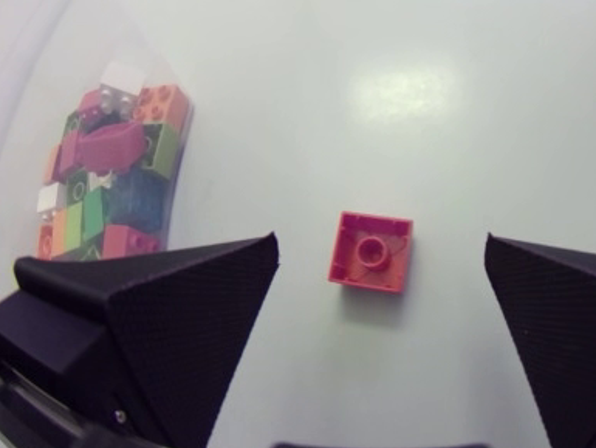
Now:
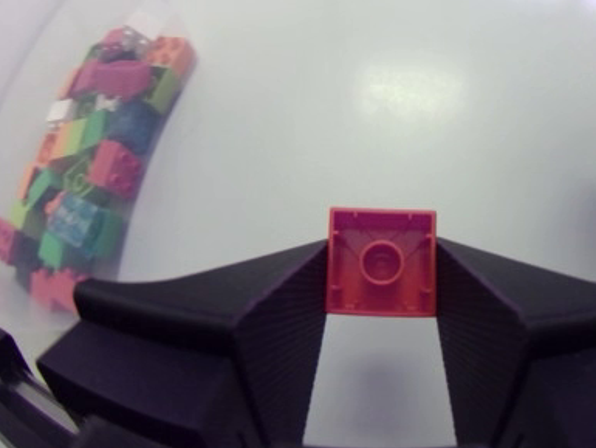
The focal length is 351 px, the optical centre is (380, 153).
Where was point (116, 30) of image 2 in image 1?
[92, 92]
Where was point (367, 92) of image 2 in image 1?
[404, 107]
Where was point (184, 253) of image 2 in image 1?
hidden
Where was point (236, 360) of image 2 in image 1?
on the gripper
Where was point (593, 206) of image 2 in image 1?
out of view
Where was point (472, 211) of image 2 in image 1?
[553, 220]
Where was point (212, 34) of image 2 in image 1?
[205, 73]
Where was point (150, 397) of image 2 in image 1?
on the gripper
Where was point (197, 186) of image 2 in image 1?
hidden
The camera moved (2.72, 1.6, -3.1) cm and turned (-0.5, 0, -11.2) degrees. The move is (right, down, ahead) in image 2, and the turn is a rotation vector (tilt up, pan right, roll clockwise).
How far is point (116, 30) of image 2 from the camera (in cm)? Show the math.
Same point in image 1: (92, 92)
Lens distortion: too large to triangulate
Depth by eye ≈ 15.1 cm
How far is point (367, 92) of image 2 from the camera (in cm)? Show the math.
Same point in image 1: (404, 107)
Lens distortion: small
Without the rotation = (404, 107) rotated by (0.5, 0, 11.2) degrees = (413, 109)
Shift in x = 413 - 367 = 46 px
Pixels from centre = 413 - 380 = 33 px
Depth = (focal length · move right - pixels from centre · move ahead) / shift = (351 · 2.72 - 33 · (-3.1)) / 46 = (954.72 - (-102.3)) / 46 = 1057.02 / 46 = 23.0 cm
